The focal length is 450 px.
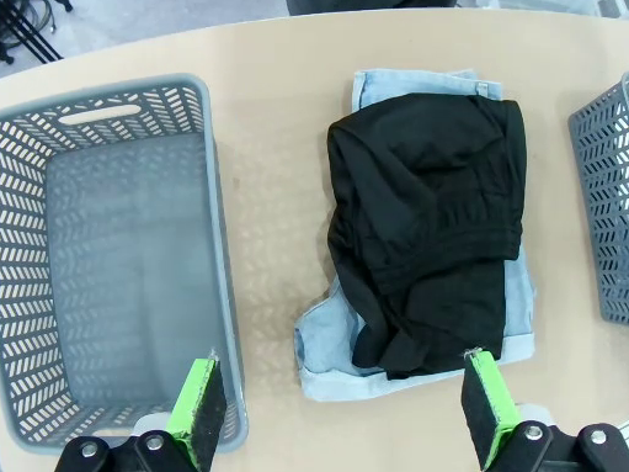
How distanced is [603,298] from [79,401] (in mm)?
638

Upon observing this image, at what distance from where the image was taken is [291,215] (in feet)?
1.517

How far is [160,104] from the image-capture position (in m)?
0.373

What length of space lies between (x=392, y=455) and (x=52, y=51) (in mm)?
1413

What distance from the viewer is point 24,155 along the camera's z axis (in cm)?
38.9

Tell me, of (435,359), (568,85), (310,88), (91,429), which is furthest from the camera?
(568,85)

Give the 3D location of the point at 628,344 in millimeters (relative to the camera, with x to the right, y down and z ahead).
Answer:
(427, 153, 489)

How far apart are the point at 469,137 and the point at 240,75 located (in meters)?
0.255

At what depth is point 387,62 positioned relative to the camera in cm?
48.4

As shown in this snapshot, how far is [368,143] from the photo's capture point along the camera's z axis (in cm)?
38.6

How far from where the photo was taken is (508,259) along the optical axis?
0.429 metres

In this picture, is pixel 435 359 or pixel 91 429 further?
pixel 435 359

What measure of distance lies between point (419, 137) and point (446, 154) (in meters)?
0.032

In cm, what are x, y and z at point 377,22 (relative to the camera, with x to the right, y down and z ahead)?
(7.4, -25.4, 48.6)

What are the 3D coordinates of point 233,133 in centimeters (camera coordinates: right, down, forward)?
(-8.8, -10.9, 46.4)

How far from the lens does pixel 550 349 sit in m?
0.478

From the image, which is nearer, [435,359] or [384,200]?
[384,200]

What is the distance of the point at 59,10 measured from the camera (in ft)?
4.330

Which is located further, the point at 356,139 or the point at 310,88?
the point at 310,88

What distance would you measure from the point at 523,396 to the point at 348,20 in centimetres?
49.7

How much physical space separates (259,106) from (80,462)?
0.431 metres

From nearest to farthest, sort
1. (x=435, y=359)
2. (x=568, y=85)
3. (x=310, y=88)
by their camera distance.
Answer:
(x=435, y=359), (x=310, y=88), (x=568, y=85)

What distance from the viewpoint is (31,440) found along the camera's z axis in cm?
31.1
